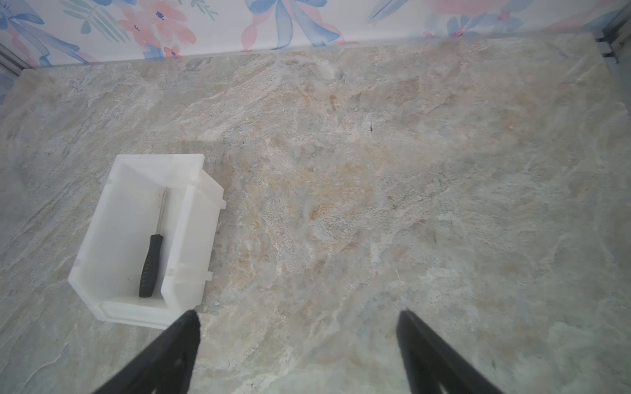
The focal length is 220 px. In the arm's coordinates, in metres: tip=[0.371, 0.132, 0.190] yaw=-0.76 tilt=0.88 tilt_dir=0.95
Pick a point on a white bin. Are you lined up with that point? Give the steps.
White bin: pixel (104, 278)
Where the gripper would land if lowered vertically: (332, 308)
Offset right in the image ≈ -0.259 m
Offset up in the image ≈ 0.027 m
Image right, in the arm's axes = (cos(yaw), sin(yaw)) = (cos(-0.76), sin(-0.76)) = (0.725, -0.689)
Image up, in the arm's axes = (-sin(yaw), cos(yaw)) = (0.689, 0.725)
Move = offset right × image right + offset up × image up = -0.259 × (0.725, -0.689) + 0.027 × (0.689, 0.725) = (-0.169, 0.198) m
New position = tip + move = (0.371, 0.132) + (-0.169, 0.198) = (0.202, 0.330) m
Distance to move = √((-0.169)² + 0.198²) = 0.260 m
Lined up (within 0.02 m)? 0.260 ≥ 0.02, so no
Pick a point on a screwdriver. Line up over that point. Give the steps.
Screwdriver: pixel (152, 261)
Where the gripper would land if lowered vertically: (332, 308)
Offset right in the image ≈ -0.234 m
Offset up in the image ≈ 0.048 m
Image right, in the arm's axes = (cos(yaw), sin(yaw)) = (cos(-0.76), sin(-0.76)) = (0.725, -0.689)
Image up, in the arm's axes = (-sin(yaw), cos(yaw)) = (0.689, 0.725)
Move = offset right × image right + offset up × image up = -0.234 × (0.725, -0.689) + 0.048 × (0.689, 0.725) = (-0.137, 0.196) m
New position = tip + move = (0.371, 0.132) + (-0.137, 0.196) = (0.234, 0.328) m
Distance to move = √((-0.137)² + 0.196²) = 0.239 m
Lined up before moving (within 0.02 m)? 0.239 ≥ 0.02, so no
